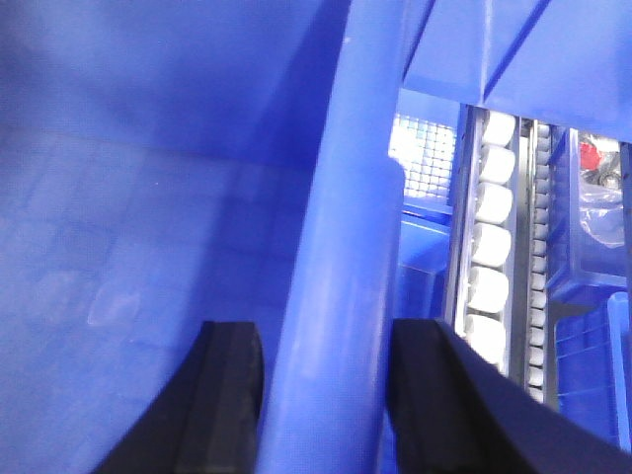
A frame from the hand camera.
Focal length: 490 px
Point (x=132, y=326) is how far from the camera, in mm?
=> 270 mm
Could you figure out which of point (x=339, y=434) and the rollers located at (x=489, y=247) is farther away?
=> the rollers located at (x=489, y=247)
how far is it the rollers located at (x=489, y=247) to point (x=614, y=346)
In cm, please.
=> 49.1 cm
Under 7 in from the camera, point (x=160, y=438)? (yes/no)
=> yes
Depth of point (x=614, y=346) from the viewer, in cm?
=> 72.0 cm
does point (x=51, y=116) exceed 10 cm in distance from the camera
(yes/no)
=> yes
